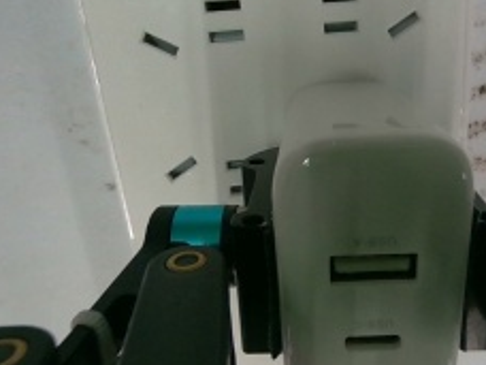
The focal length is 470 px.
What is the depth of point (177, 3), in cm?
9.7
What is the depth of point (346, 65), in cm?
10.6
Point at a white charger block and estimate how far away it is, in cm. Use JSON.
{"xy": [374, 182], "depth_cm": 6.9}
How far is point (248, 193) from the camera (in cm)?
10.8
